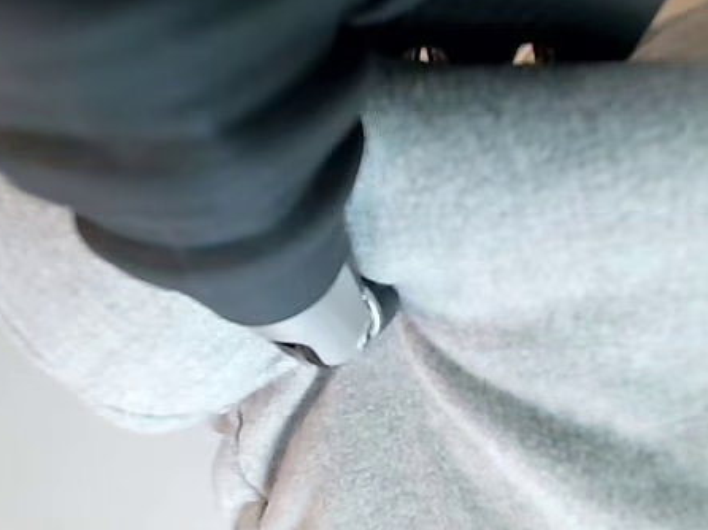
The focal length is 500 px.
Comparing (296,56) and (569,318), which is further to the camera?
(569,318)

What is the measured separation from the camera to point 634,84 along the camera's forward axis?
0.081 metres

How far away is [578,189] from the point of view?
8.4 cm

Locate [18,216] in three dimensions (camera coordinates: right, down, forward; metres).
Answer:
(-0.061, -0.009, 0.093)

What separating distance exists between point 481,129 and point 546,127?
0.010 meters

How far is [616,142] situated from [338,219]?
4.6 cm

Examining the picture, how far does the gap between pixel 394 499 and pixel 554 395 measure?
0.051m

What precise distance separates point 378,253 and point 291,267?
22 millimetres

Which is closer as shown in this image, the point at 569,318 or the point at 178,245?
the point at 178,245

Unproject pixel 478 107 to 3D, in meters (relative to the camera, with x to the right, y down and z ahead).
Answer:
(0.020, -0.025, 0.083)

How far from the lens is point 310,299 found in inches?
3.47

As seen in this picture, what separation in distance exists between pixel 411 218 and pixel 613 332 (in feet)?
0.150

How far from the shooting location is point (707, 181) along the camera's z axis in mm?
83

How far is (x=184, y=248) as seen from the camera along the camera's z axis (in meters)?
0.071

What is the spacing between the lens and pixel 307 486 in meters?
0.136

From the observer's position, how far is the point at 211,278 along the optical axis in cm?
7.5

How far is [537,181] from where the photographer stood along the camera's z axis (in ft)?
0.275

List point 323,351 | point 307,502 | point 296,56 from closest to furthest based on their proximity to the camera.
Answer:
point 296,56 → point 323,351 → point 307,502

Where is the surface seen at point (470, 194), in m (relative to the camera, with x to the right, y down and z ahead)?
(0.020, -0.012, 0.086)

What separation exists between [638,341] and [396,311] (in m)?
0.049

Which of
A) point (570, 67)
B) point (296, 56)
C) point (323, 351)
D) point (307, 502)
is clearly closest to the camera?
point (296, 56)

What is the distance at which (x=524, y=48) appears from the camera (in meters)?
0.090
